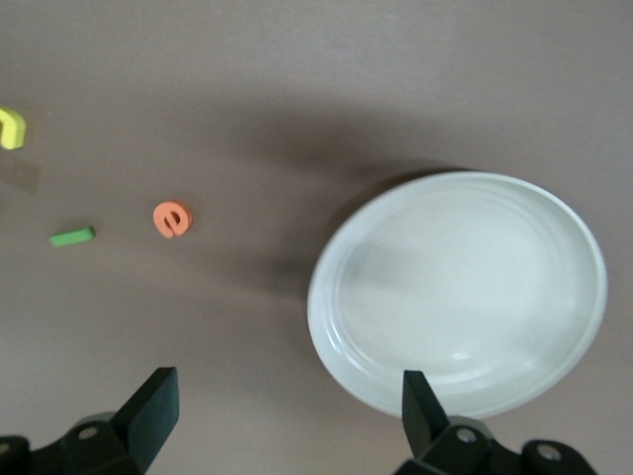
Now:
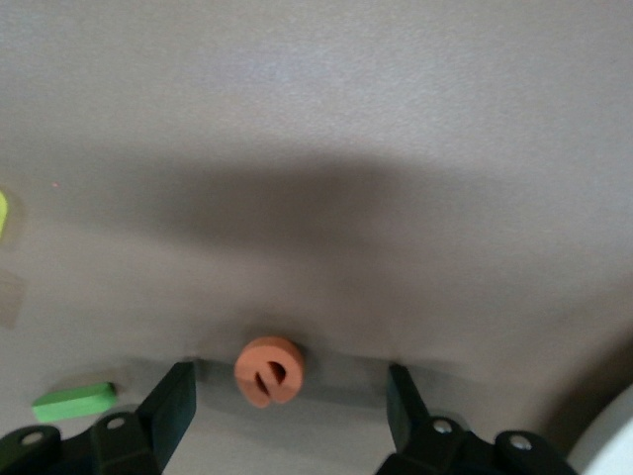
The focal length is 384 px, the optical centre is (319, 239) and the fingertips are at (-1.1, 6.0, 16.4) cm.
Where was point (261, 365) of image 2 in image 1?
[167, 213]
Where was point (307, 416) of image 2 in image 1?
[195, 246]
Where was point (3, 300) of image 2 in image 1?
[25, 179]
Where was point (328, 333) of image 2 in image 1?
[203, 200]
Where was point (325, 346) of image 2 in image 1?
[203, 207]
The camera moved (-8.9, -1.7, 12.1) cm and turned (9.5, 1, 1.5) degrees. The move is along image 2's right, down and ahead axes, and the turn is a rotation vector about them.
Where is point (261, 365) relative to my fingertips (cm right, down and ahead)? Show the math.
Same point in image 1: (167, 213)
Lens distortion: small
With the camera's turn undone = (167, 213) rotated by (-9.5, -1, -1.5) degrees = (159, 281)
Shift in x = 159 - 261 = -102 px
Pixels from centre = 159 - 319 = -160 px
Depth = (focal length * move right - pixels from centre * move ahead) / shift = (384 * (-8.9) - (-160) * 12.1) / (-102) = (-3417.6 - (-1936)) / (-102) = -1481.6 / (-102) = 14.5 cm
Right of the camera = (x - centre x) * depth / focal length = (261 - 319) * 14.5 / 384 = -2.2 cm
Down from the camera = (y - centre y) * depth / focal length = (365 - 239) * 14.5 / 384 = 4.8 cm
Offset = (right, down, depth) - fingertips = (-2.2, 4.8, 14.5) - (-1.1, 6.0, 16.4) = (-1.1, -1.2, -1.9) cm
Would closing now pinch that exact spot? maybe
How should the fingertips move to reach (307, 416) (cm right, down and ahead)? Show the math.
Same point in image 1: (195, 246)
Lens distortion: small
With the camera's turn undone = (195, 246) rotated by (-9.5, -1, -1.5) degrees = (186, 314)
Shift in x = 186 - 307 = -121 px
Pixels from centre = 186 - 319 = -133 px
Depth = (focal length * move right - pixels from centre * move ahead) / shift = (384 * (-8.9) - (-133) * 12.1) / (-121) = (-3417.6 - (-1609.3)) / (-121) = -1808.3 / (-121) = 14.9 cm
Right of the camera = (x - centre x) * depth / focal length = (307 - 319) * 14.9 / 384 = -0.5 cm
Down from the camera = (y - centre y) * depth / focal length = (416 - 239) * 14.9 / 384 = 6.9 cm
Offset = (right, down, depth) - fingertips = (-0.5, 6.9, 14.9) - (-1.1, 6.0, 16.4) = (0.6, 0.9, -1.5) cm
Would closing now pinch that exact spot? yes
